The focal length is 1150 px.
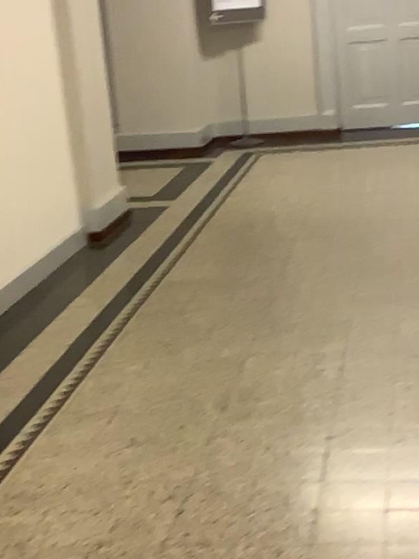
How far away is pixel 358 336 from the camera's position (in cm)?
476

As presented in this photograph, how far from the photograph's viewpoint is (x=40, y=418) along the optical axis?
165 inches

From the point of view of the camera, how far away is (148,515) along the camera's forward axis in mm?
3376

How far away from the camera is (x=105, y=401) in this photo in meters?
4.30

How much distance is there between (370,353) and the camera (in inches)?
180
